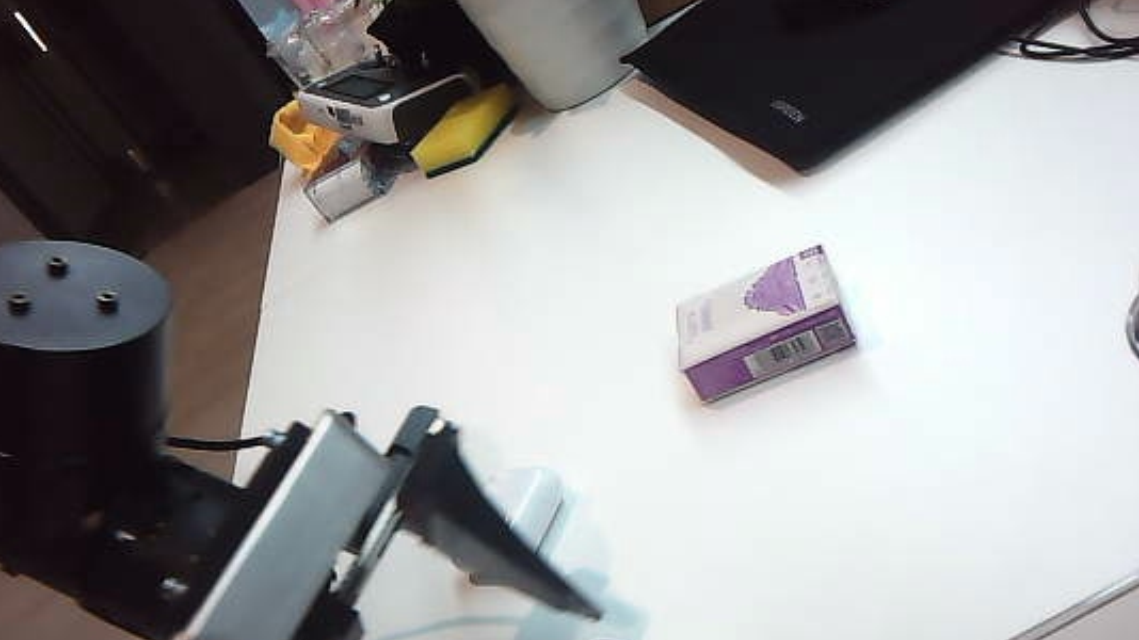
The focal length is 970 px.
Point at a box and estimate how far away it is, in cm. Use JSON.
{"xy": [771, 321], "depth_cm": 41.5}
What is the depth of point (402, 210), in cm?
90.9
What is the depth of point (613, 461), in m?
0.449
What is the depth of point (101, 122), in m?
4.467
